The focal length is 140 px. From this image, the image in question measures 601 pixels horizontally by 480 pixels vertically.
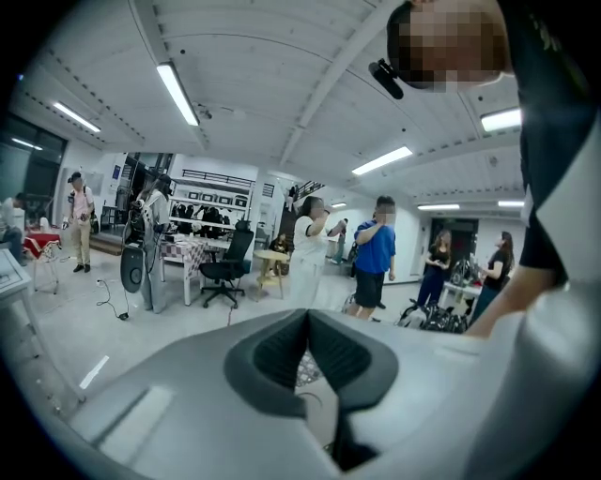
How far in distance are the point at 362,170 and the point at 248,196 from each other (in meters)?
2.27

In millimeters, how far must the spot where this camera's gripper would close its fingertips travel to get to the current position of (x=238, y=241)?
2067

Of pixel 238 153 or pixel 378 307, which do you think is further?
pixel 238 153

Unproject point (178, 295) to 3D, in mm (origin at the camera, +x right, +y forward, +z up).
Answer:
(-1732, 1534, -787)

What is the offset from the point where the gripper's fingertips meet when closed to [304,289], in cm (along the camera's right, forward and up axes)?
(1.2, 125.8, -44.2)

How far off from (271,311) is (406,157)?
3.58m

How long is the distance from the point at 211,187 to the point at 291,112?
2.26m

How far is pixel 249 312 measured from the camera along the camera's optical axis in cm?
165.5

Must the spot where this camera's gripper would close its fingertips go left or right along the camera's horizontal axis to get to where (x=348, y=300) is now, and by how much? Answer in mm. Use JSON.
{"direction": "right", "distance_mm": 738}

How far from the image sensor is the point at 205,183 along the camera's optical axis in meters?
2.42

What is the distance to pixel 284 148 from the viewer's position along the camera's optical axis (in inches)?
108.46

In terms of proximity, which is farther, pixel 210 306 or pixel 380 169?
pixel 380 169

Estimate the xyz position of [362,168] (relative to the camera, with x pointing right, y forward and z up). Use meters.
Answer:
(1.055, 2.262, 1.278)

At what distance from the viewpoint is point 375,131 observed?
1742mm

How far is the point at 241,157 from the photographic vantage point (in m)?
3.00

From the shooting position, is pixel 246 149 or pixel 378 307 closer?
pixel 378 307

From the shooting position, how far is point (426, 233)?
446.0 centimetres

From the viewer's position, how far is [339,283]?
11.808 ft

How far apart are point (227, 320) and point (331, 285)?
8.367ft

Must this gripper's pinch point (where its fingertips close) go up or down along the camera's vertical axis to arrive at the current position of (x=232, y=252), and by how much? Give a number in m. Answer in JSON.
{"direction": "down", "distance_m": 0.139}

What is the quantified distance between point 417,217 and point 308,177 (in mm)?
3958

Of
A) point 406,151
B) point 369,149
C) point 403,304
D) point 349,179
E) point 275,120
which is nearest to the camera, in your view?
point 406,151

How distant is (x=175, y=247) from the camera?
1.31 metres

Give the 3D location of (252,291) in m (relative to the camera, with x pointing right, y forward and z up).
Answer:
(-0.861, 2.260, -0.878)

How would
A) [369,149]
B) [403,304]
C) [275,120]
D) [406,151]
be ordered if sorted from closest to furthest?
[406,151]
[275,120]
[369,149]
[403,304]

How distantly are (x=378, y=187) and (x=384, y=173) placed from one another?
5.416 feet

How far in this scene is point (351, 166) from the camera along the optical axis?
3043mm
